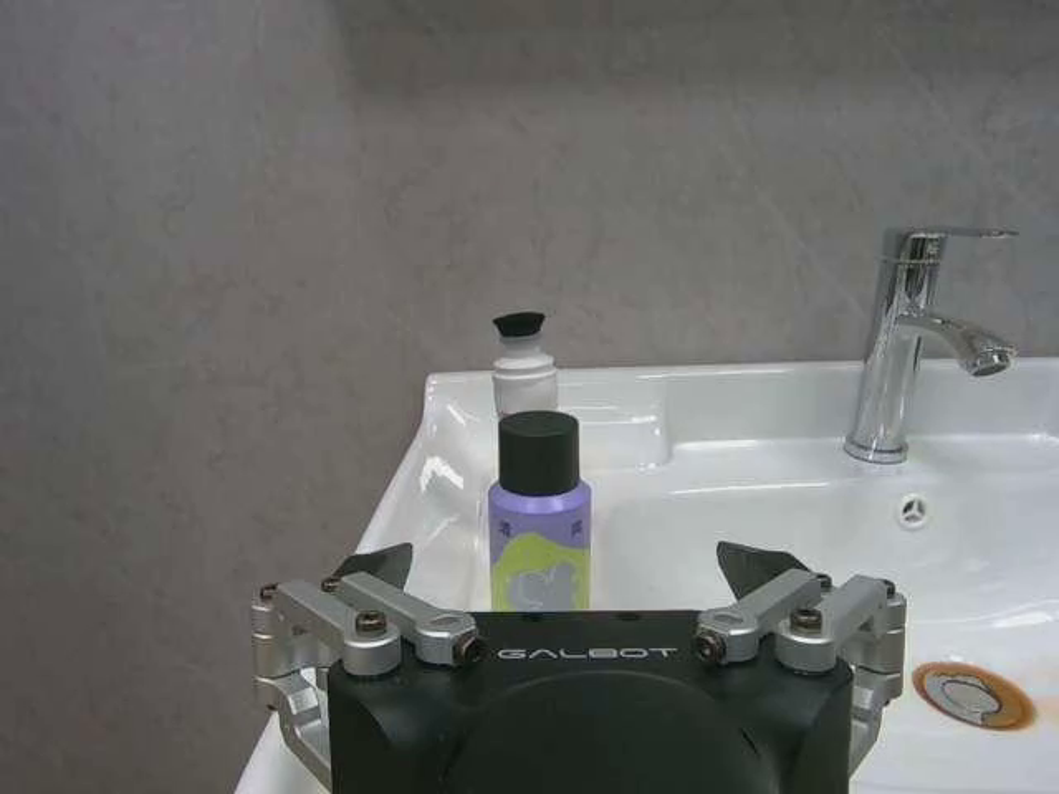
Input: In this picture, how far from the camera is the bottle at column 538, row 497?
Output: Estimated at 27.0 centimetres.
Input: Determine whether the chrome tap or the black cap at column 538, row 439 is closer to the camera.
Output: Pretty sure it's the black cap.
Input: gripper aperture needed for the black cap at column 538, row 439?
Output: Probably around 3.2 centimetres.
